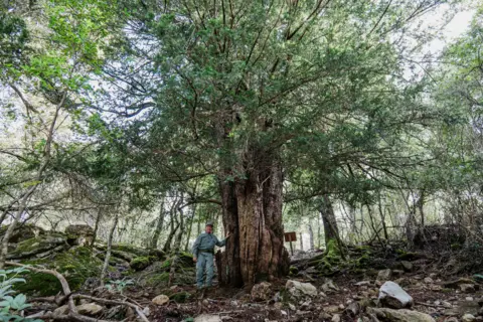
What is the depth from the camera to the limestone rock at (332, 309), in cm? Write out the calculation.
Opposite edges: (323, 308), (339, 308)
Physical span across the line of sight ≈ 23.7 cm
Span in pixels = 339 - 323 = 16 px
Focal length ≈ 260 px
Depth = focal length · physical span / span in pixels = 260 · 23.7 / 16 = 385.1 cm
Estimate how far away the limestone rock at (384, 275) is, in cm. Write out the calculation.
Opposite edges: (377, 274), (391, 274)
Physical span across the line of sight ≈ 30.3 cm
Span in pixels = 391 - 377 = 14 px
Depth = focal length · physical span / span in pixels = 260 · 30.3 / 14 = 562.7 cm
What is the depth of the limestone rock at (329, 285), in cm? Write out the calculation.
Opposite edges: (320, 288), (338, 288)
Physical span across the line of sight ≈ 34.9 cm
Span in pixels = 338 - 320 = 18 px
Depth = focal length · physical span / span in pixels = 260 · 34.9 / 18 = 504.1 cm
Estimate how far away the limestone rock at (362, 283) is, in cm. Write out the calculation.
Opposite edges: (354, 284), (370, 282)
Physical span across the line of sight ≈ 33.1 cm
Span in pixels = √((370 - 354)² + (284 - 282)²) = 16 px
Depth = focal length · physical span / span in pixels = 260 · 33.1 / 16 = 537.9 cm
